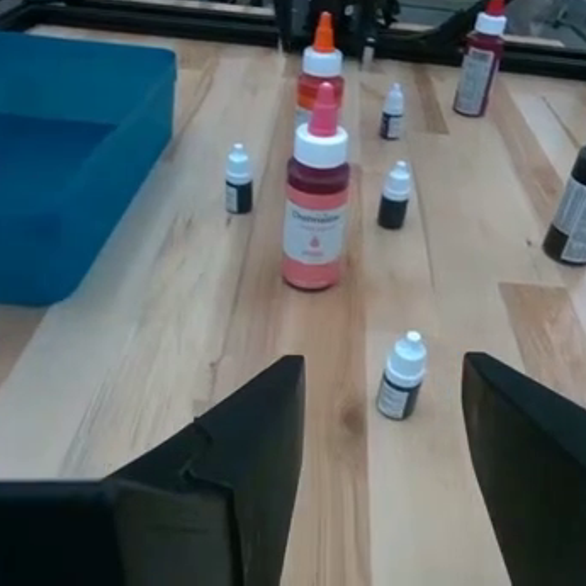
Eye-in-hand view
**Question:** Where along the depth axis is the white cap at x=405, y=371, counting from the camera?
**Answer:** 25.2 cm

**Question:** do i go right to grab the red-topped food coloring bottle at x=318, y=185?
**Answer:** no

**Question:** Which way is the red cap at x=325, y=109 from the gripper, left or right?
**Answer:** left

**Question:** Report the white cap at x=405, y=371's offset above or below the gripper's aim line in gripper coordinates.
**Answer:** 6.7 cm down

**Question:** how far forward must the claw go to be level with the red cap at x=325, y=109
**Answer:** 19.6 cm

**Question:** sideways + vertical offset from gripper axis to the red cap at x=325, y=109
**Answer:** 1.8 cm to the left / 4.4 cm up

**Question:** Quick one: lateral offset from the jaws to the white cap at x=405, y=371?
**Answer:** 2.0 cm to the right

